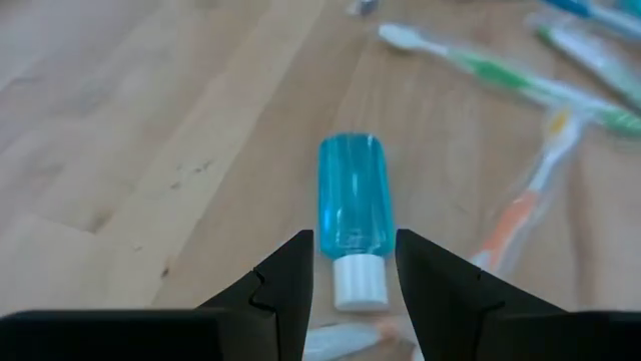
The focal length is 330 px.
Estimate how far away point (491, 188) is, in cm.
17.8
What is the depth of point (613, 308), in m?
0.14
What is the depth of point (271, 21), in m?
0.27
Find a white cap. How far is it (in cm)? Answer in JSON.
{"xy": [359, 269], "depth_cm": 13.4}
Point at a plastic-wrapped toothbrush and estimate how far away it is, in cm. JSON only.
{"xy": [548, 91], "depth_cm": 22.0}
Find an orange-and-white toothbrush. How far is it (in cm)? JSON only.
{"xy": [495, 259], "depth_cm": 14.8}
